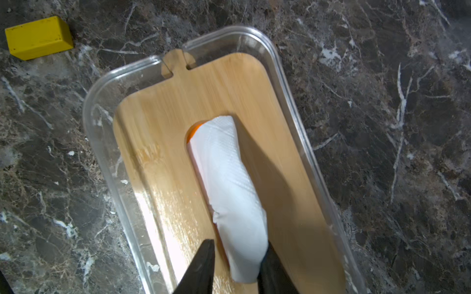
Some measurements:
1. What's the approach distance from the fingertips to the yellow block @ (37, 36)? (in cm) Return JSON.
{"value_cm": 15.4}
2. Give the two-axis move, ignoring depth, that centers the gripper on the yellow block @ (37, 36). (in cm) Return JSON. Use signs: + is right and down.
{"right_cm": -22.1, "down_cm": -11.3}
